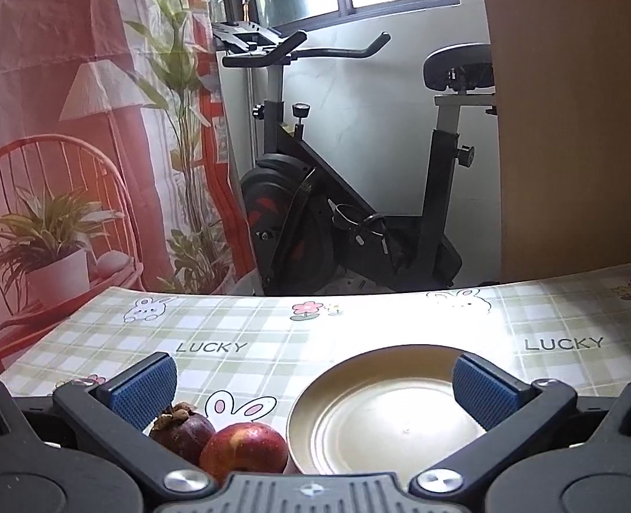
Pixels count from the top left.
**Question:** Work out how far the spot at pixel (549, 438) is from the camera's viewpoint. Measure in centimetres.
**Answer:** Somewhere near 7.2 cm.

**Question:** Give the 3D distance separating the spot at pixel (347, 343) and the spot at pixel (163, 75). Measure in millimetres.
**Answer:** 855 mm

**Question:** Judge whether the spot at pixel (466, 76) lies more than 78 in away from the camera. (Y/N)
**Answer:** N

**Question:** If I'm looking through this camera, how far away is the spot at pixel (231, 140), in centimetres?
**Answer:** Looks like 131.8 cm.

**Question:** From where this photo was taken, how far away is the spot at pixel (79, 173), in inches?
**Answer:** 30.7 in or so.

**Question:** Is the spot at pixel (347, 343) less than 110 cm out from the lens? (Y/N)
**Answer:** Y

